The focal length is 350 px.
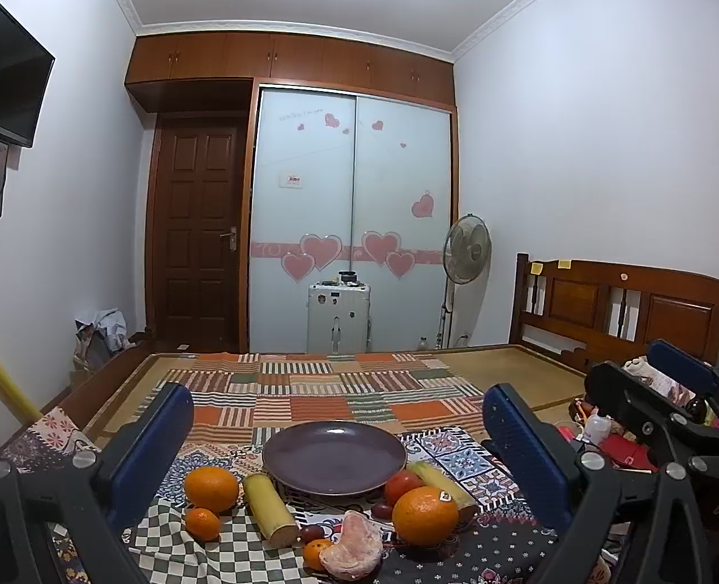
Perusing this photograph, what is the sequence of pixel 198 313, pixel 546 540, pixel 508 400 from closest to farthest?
pixel 508 400 → pixel 546 540 → pixel 198 313

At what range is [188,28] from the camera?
1.795 metres

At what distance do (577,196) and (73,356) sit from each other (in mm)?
2789

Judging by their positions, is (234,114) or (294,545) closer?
(294,545)

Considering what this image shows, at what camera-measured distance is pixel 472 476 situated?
0.412 meters

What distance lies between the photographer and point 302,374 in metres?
1.289

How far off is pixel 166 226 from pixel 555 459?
305.3cm

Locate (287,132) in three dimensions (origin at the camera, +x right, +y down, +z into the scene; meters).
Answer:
(-0.489, -1.108, 2.195)

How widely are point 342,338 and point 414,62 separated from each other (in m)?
2.197

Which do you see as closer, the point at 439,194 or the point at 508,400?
the point at 508,400

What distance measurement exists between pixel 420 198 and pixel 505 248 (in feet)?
2.533

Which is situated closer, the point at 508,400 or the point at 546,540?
the point at 508,400

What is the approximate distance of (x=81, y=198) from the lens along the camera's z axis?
1.501m

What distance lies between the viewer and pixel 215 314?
274.0cm

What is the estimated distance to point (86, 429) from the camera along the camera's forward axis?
2.121ft

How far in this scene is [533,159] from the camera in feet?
5.565

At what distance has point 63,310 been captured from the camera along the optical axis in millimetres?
1357

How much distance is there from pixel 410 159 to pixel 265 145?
1.051 metres

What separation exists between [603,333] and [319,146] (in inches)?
81.27

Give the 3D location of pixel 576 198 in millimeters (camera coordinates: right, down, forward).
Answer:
(1058, -445, 1410)

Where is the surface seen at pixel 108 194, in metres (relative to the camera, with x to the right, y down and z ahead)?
(-1.731, -0.675, 1.891)

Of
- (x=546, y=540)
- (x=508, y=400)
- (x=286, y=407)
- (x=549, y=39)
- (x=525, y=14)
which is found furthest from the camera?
(x=525, y=14)

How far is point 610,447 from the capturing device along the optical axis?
0.622m
